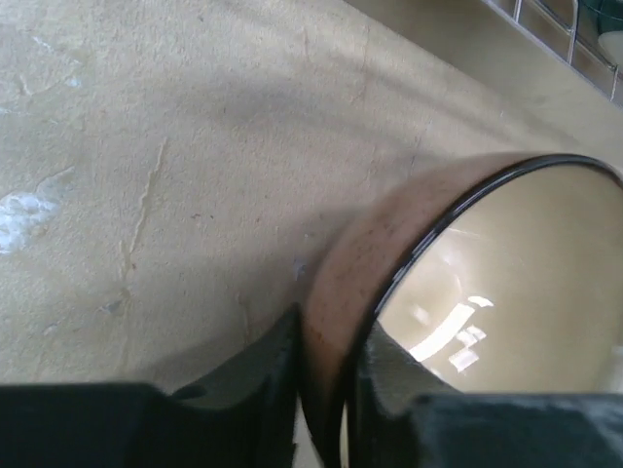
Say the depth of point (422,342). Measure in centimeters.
17.4 centimeters

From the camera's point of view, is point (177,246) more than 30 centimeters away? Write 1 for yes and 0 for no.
0

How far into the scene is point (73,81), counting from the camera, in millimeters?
120 millimeters

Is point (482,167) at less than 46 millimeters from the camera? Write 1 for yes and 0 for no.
0

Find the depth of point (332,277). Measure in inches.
4.1 inches

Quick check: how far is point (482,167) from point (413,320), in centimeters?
8.4 centimeters

